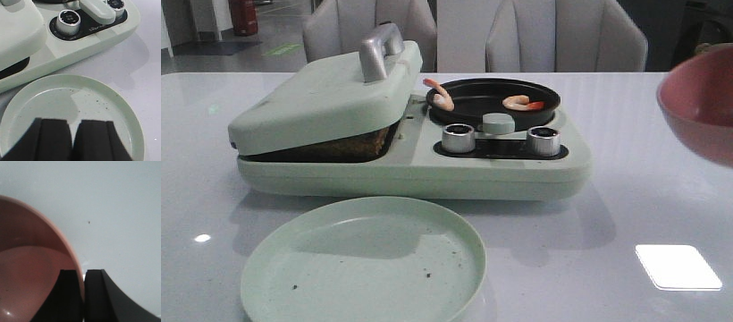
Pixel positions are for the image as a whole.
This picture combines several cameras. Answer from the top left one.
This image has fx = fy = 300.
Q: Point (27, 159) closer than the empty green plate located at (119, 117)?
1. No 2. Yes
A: 2
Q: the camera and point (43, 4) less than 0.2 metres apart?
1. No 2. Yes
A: 1
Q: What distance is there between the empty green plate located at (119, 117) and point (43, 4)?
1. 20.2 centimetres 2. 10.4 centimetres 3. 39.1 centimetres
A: 1
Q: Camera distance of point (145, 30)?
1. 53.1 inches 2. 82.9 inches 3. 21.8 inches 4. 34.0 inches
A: 3
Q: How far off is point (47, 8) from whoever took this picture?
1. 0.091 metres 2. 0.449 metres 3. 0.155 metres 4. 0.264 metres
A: 2
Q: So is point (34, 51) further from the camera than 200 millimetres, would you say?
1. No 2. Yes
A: 2
